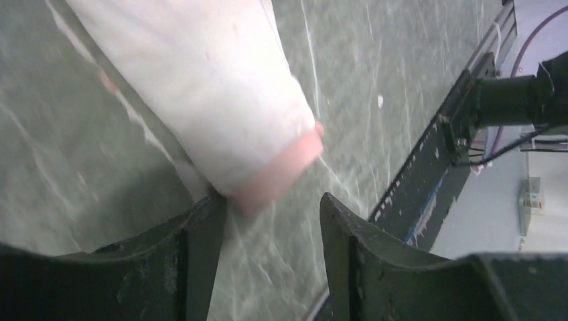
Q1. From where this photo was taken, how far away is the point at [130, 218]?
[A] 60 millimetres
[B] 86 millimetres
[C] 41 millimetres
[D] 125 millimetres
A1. [D] 125 millimetres

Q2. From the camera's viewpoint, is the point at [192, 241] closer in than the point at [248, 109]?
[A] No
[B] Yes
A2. [B] Yes

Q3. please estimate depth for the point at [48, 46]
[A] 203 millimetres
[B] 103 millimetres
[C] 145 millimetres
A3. [B] 103 millimetres

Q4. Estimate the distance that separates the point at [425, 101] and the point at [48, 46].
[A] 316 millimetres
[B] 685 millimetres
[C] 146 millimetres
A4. [A] 316 millimetres

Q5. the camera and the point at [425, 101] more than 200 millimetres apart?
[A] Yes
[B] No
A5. [A] Yes

